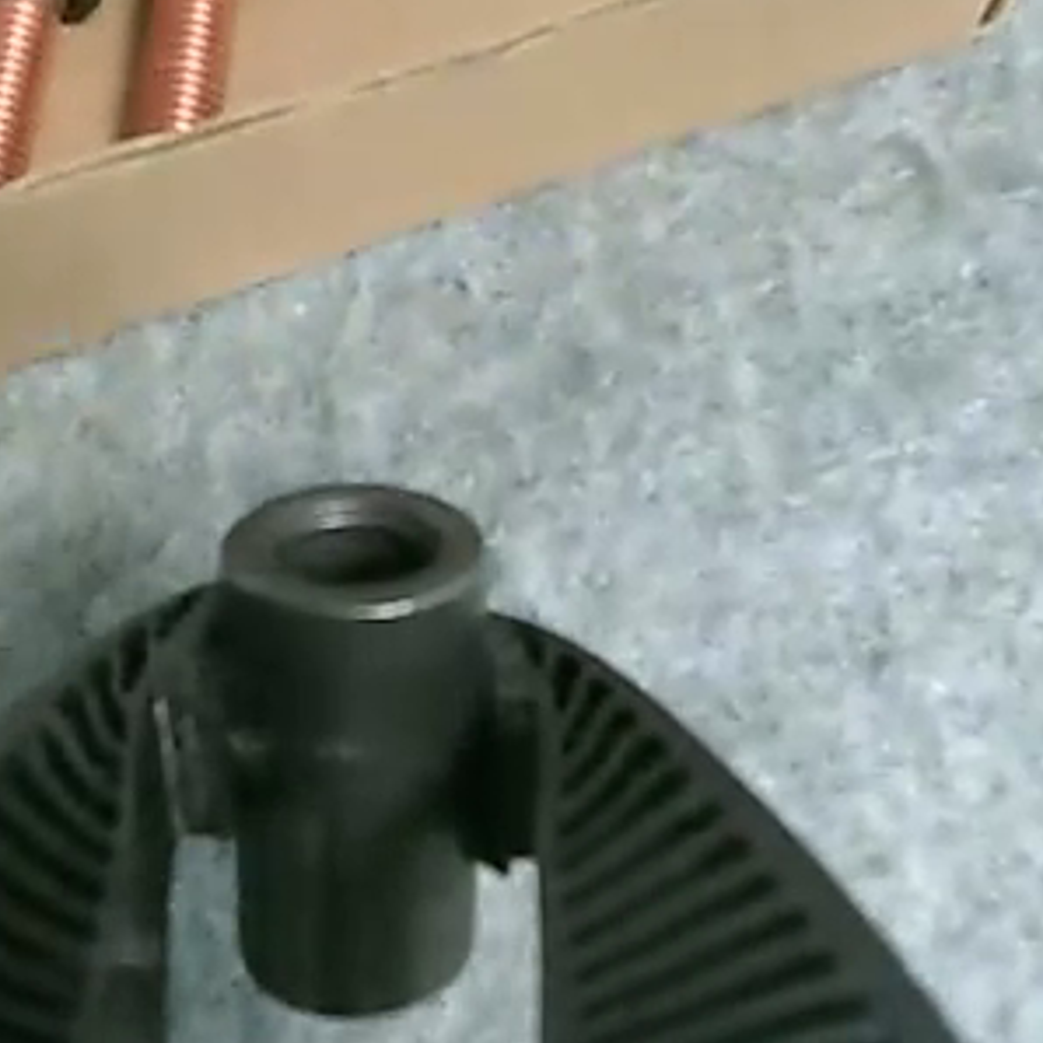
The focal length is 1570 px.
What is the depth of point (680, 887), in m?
0.093
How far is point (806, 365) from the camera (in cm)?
16.8
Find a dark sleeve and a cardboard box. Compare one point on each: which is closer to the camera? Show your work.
Dark sleeve: at (348, 817), depth ≈ 11.3 cm
Cardboard box: at (334, 204), depth ≈ 16.6 cm
Compare the depths: 11.3 < 16.6
Closer: dark sleeve
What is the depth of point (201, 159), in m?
0.148
